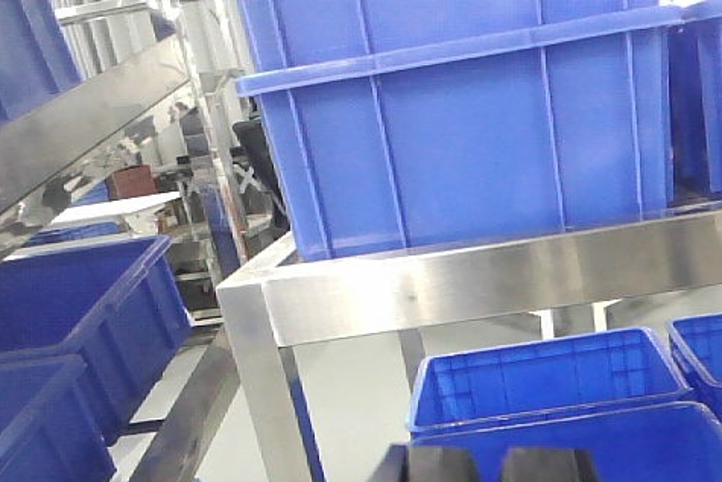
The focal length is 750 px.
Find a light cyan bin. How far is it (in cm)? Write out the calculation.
Position in the image: (441, 122)
Opposite edges: (266, 130), (669, 130)
Span in pixels = 669 − 266 = 403 px
Real span ≈ 32.2 cm
Distance = focal length × real span ÷ span in pixels = 750 × 32.2 ÷ 403 = 59.9 cm
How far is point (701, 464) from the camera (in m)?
1.045
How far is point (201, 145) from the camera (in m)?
1.251
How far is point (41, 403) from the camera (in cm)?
80.6
